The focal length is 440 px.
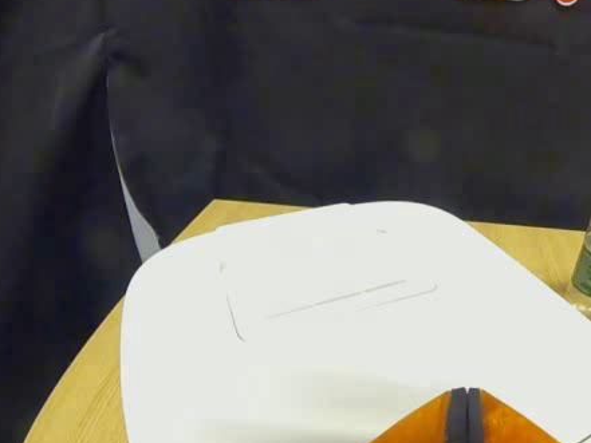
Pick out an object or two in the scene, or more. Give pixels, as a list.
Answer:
- white rice cooker (329, 348)

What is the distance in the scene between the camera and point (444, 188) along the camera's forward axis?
68.7 centimetres

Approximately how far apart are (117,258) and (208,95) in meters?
0.465

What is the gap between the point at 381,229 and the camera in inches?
11.12

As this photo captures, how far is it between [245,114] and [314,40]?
0.674 feet

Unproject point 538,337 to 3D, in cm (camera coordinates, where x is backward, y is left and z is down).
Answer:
(-17.7, -11.5, 6.7)

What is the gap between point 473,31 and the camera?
0.526m

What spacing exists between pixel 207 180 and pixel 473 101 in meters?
0.575

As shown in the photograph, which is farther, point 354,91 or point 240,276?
point 354,91

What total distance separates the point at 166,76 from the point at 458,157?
0.603 meters

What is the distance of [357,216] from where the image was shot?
0.296 m

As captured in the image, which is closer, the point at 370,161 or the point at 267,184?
the point at 370,161

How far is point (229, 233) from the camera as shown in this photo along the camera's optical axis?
11.82 inches

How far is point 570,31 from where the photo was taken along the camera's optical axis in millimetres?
463

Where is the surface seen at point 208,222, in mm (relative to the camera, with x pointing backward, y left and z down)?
(-697, 145, 2)

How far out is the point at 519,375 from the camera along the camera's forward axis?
0.546 ft

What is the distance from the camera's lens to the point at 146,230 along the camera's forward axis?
101.0 cm

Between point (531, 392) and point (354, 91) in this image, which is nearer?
point (531, 392)
